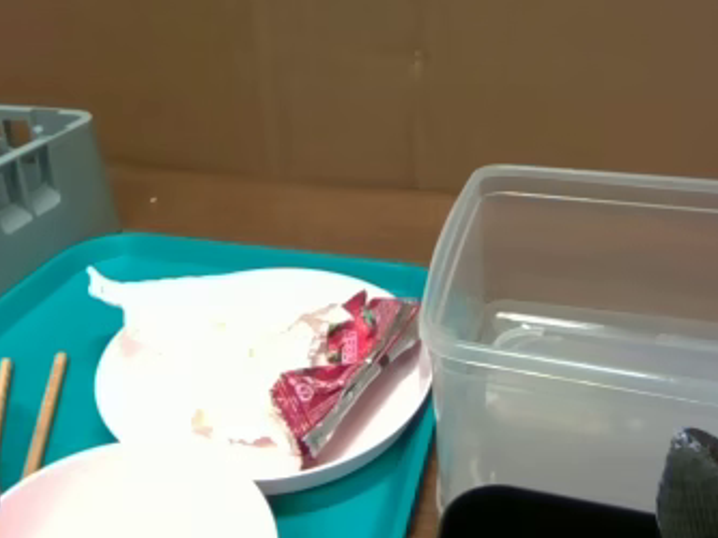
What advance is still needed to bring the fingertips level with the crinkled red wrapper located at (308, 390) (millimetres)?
197 millimetres
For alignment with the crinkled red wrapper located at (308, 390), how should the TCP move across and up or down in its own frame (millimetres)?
left: 8 millimetres; down: 148 millimetres
